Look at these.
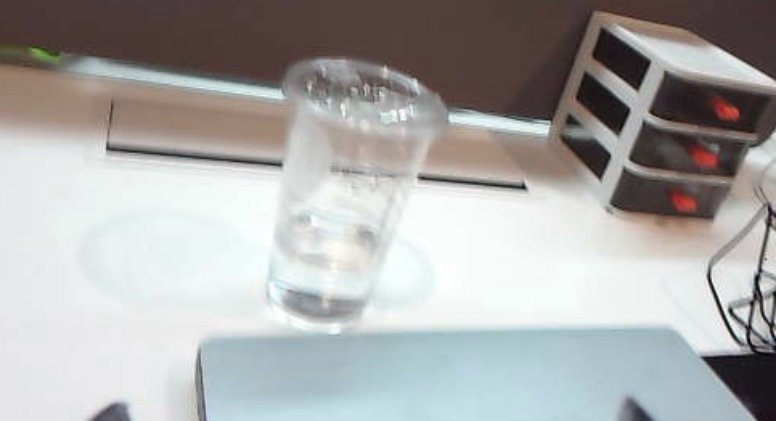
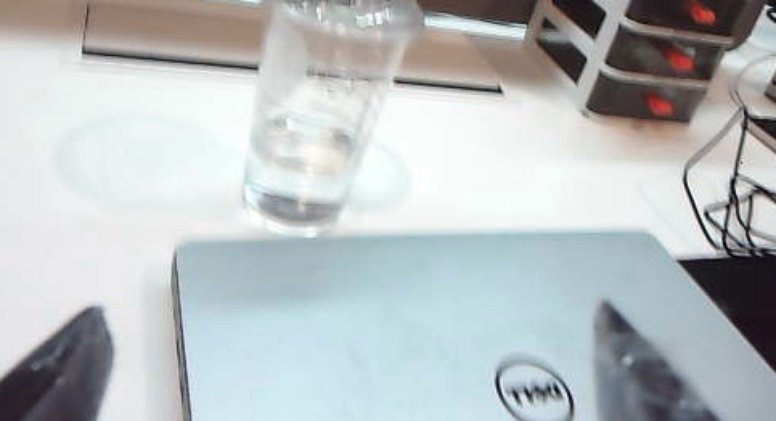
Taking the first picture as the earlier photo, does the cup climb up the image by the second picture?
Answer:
yes
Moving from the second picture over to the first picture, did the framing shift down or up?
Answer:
up
